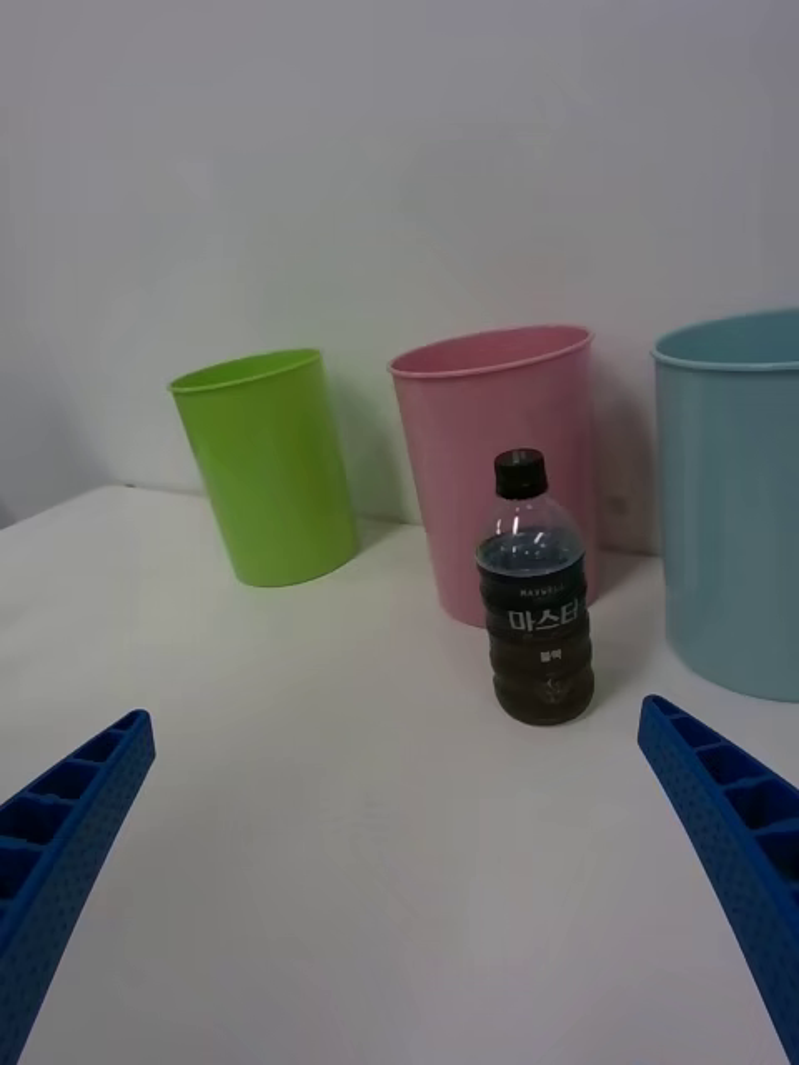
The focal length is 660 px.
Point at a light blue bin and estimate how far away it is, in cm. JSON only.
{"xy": [733, 501], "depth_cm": 38.1}
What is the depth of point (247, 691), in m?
0.538
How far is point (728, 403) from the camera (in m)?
0.358
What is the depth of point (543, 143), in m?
0.518
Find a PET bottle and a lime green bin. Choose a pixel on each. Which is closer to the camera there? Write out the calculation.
PET bottle: at (536, 616), depth: about 39.9 cm
Lime green bin: at (268, 468), depth: about 64.5 cm
Comparison: 39.9 < 64.5
Answer: PET bottle
